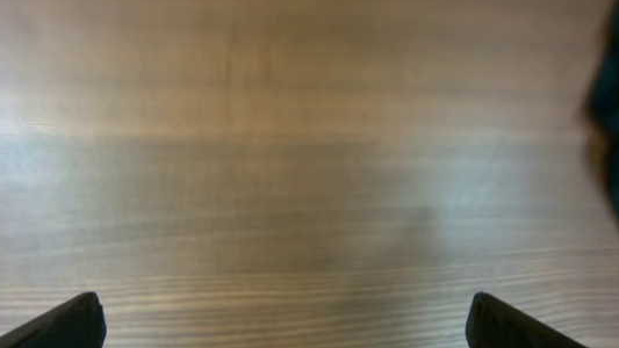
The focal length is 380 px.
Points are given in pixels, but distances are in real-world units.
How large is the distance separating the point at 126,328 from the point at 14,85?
0.728 feet

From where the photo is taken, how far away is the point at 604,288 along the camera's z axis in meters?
0.448

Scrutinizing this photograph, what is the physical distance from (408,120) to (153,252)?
27.3 centimetres

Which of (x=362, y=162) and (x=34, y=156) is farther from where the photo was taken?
(x=362, y=162)

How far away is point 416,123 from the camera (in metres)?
0.390

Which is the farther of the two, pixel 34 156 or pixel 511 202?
pixel 511 202

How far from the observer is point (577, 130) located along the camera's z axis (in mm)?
446

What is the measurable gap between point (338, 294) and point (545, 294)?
0.792 feet

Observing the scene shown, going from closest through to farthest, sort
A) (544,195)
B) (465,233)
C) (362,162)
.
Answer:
(362,162)
(465,233)
(544,195)

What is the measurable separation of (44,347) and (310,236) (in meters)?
0.291

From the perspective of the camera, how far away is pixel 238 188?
0.339 m

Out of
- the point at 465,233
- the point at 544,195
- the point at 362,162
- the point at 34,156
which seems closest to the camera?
the point at 34,156

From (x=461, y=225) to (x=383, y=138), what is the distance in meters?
0.124

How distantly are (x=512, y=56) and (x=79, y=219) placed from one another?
46.3cm

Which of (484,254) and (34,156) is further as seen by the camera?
(484,254)

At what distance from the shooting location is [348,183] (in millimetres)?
367

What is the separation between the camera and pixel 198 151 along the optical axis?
330 millimetres

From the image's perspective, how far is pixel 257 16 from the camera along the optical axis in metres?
0.349

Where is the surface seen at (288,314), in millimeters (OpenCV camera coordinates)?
(-20, 131, 347)

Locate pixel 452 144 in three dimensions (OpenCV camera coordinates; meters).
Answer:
(0.148, -0.031, 0.400)

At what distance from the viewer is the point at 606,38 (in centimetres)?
46.1

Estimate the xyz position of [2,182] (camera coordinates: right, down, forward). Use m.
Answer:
(-0.247, 0.007, 0.287)

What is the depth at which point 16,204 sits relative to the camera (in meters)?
0.290
